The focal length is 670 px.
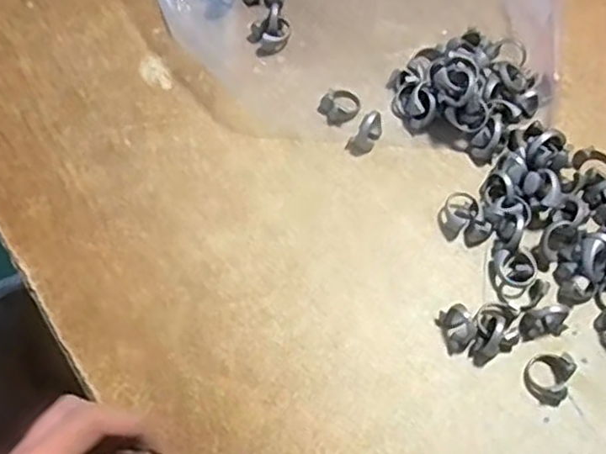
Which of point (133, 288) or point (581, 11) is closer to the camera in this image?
point (133, 288)

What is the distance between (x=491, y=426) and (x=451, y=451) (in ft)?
0.087

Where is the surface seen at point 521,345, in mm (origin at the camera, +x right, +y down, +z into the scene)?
(122, 66, 376)

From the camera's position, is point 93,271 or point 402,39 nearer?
point 93,271

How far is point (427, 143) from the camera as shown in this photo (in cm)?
43.1

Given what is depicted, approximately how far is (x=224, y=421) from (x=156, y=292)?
0.083m

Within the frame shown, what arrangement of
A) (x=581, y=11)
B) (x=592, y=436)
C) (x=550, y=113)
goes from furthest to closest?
(x=581, y=11)
(x=550, y=113)
(x=592, y=436)

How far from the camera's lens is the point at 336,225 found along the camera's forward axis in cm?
40.5

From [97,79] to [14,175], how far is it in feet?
0.276

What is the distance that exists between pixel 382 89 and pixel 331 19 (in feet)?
0.219

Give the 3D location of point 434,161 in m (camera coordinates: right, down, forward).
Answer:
(0.083, -0.042, 0.425)

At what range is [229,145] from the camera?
1.392ft

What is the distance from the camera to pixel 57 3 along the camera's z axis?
0.467 m

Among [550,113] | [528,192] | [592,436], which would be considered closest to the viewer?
[592,436]

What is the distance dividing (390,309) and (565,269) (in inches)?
4.08

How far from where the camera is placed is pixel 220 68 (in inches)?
17.59

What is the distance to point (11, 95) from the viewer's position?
43.2cm

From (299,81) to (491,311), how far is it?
0.194m

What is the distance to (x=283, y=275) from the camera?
1.276 feet

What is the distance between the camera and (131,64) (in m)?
0.448

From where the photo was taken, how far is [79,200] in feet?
1.318

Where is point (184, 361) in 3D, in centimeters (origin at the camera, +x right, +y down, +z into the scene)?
(-6.4, 7.3, 36.3)
